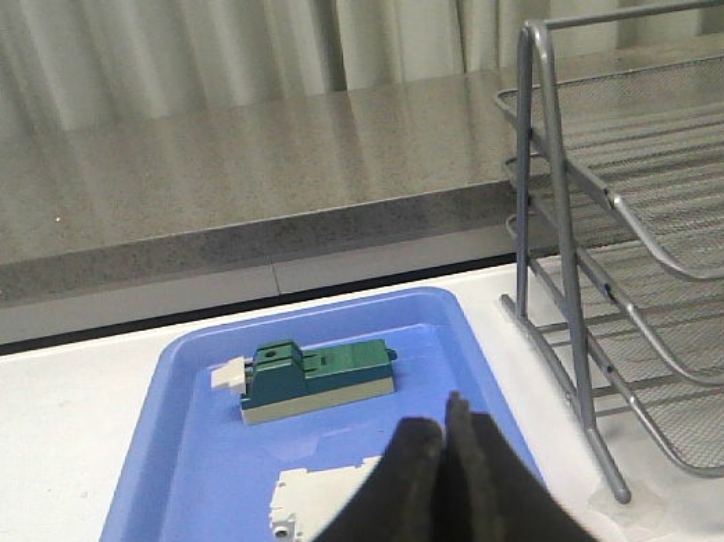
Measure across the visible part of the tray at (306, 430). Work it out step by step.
Actual size ~ 28.3 cm
Edge pixels: (107, 518), (481, 353)
Apparent size = sqrt((481 - 107)**2 + (518 - 353)**2) = 409 px
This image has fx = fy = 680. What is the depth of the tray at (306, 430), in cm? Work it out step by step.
Depth = focal length * actual size / apparent size = 680 * 28.3 / 409 = 47.1 cm
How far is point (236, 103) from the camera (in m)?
1.15
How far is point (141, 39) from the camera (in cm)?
111.5
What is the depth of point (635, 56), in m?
1.11
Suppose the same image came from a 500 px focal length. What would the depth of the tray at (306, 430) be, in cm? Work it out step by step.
Depth = focal length * actual size / apparent size = 500 * 28.3 / 409 = 34.6 cm
